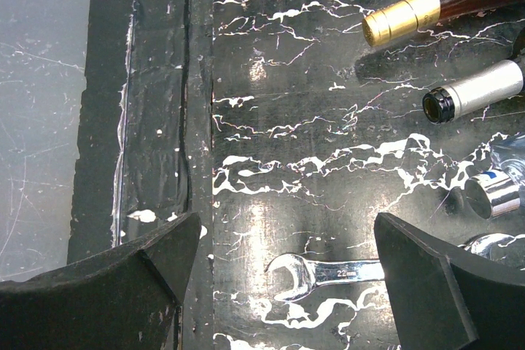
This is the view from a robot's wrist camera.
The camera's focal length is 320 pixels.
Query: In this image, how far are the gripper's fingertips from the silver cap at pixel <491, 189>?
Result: Straight-line range from the fingertips to the silver cap at pixel <491, 189>: 6.5 in.
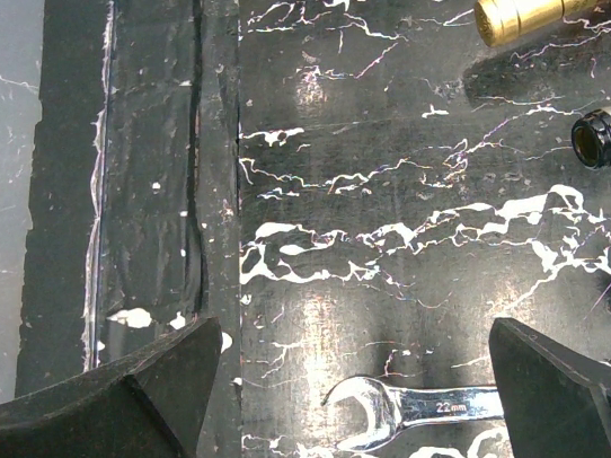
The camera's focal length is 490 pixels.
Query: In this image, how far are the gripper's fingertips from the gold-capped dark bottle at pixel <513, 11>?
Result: Straight-line range from the fingertips to the gold-capped dark bottle at pixel <513, 11>: 8.5 in.
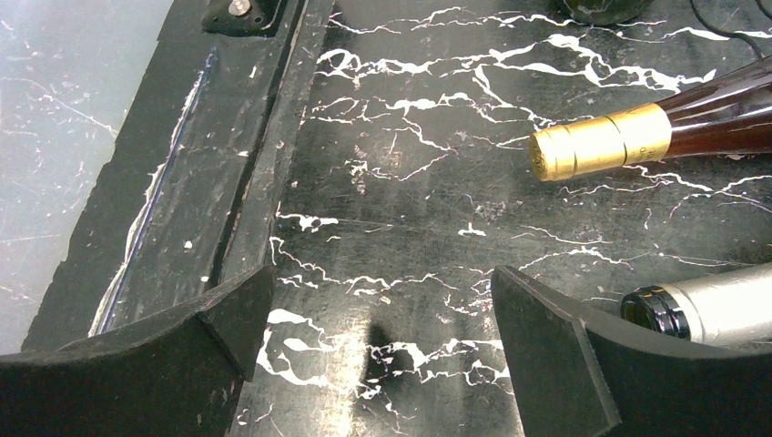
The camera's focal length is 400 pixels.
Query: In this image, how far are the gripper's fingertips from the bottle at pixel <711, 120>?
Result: Straight-line range from the fingertips to the bottle at pixel <711, 120>: 7.2 in.
